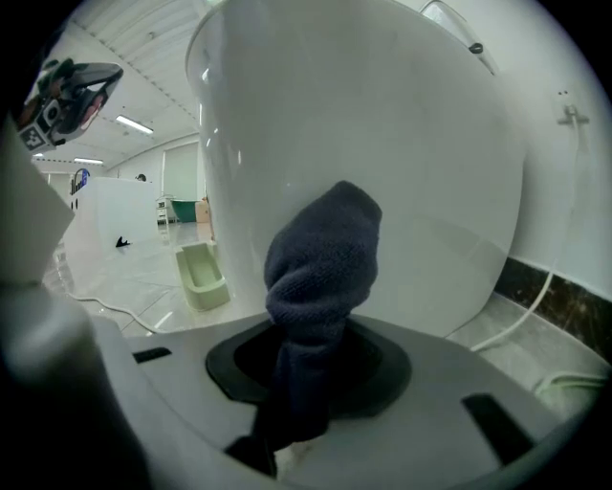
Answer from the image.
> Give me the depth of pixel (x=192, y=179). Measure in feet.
10.8 ft
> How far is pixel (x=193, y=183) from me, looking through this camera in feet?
10.9 ft
